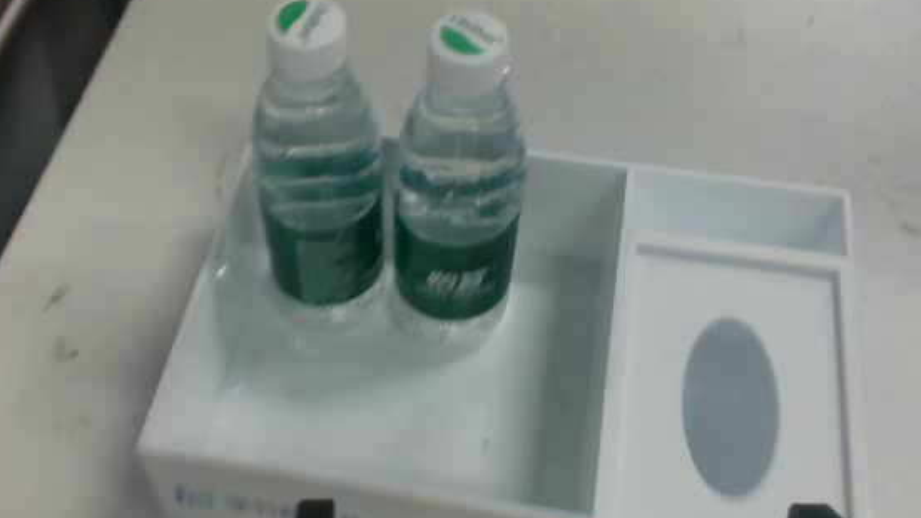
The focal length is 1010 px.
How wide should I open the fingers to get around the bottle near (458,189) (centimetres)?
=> 5.4
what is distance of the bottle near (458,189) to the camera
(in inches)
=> 17.0
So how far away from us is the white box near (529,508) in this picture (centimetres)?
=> 40.4
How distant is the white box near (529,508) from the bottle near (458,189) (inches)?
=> 5.4
